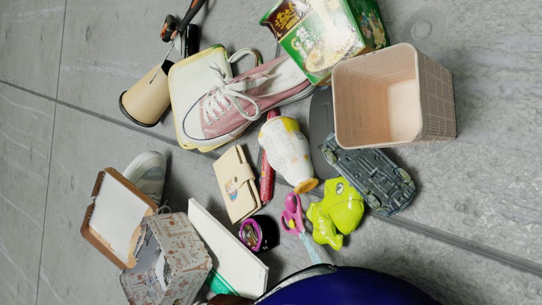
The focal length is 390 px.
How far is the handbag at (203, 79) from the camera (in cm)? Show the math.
Endpoints: (215, 44), (215, 148)
Physical size: about 17.8 cm
Size in pixels = 148 - 44 = 104 px
Distance = focal length * physical size / size in pixels = 390 * 17.8 / 104 = 66.8 cm
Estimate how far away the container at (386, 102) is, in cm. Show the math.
Endpoints: (332, 95), (453, 95)
Physical size: about 12.6 cm
Size in pixels = 453 - 332 = 121 px
Distance = focal length * physical size / size in pixels = 390 * 12.6 / 121 = 40.6 cm
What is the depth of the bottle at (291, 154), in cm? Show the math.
Endpoints: (271, 118), (308, 191)
Physical size: about 11.4 cm
Size in pixels = sqrt((308 - 271)^2 + (191 - 118)^2) = 82 px
Distance = focal length * physical size / size in pixels = 390 * 11.4 / 82 = 54.2 cm
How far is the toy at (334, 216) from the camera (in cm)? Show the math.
Endpoints: (352, 186), (316, 242)
Physical size: about 8.6 cm
Size in pixels = sqrt((352 - 316)^2 + (242 - 186)^2) = 67 px
Distance = focal length * physical size / size in pixels = 390 * 8.6 / 67 = 50.1 cm
